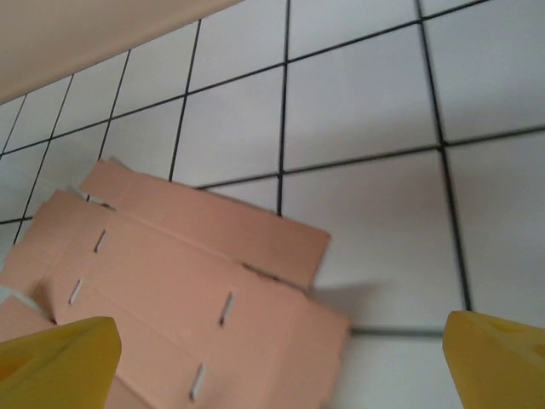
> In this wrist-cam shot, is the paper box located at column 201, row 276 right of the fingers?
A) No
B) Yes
A) No
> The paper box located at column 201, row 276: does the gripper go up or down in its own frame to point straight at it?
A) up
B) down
B) down
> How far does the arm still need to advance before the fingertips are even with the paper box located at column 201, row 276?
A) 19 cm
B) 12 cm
B) 12 cm
